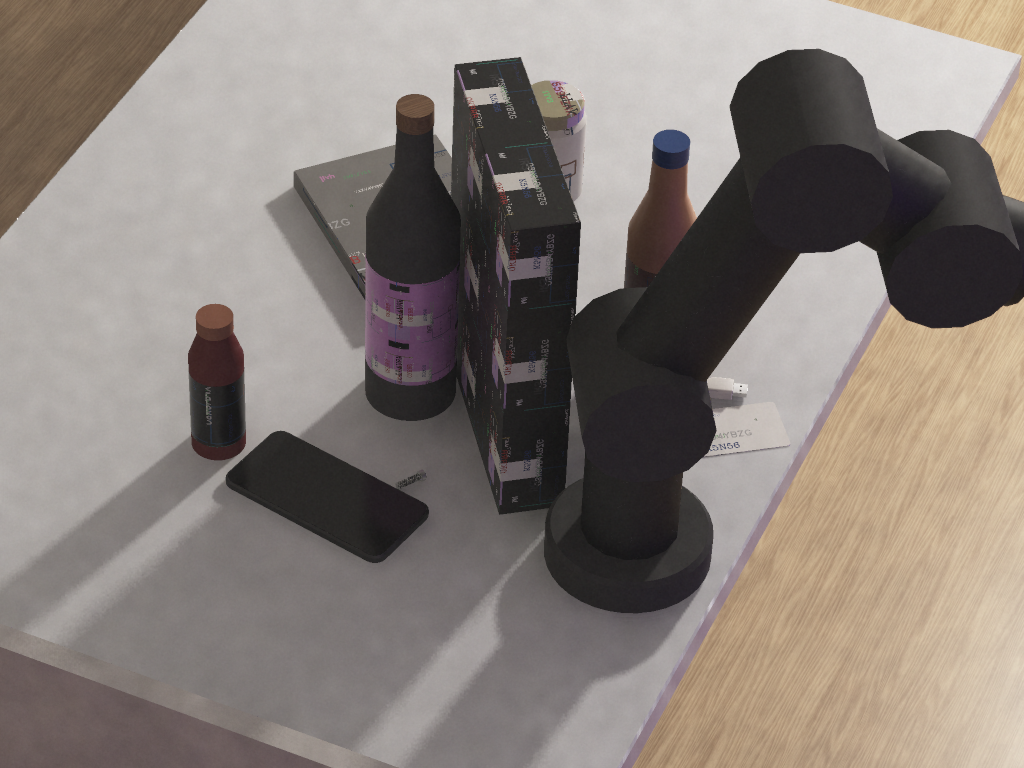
How far away does the phone at (327,496) sit from the point where this was shot? Reply in plain English.
Measured from the camera, the phone at (327,496) is 2.83 m away.

How far would I have to move to get from the box at (513,282) to the bottle at (412,277) in a straight line? Reply in plain English.
Between the box at (513,282) and the bottle at (412,277), the distance is 0.16 m.

dist the bolt at (412,479) to the spot at (590,530)? Reply in plain English.
The distance from the bolt at (412,479) to the spot at (590,530) is 0.18 m.

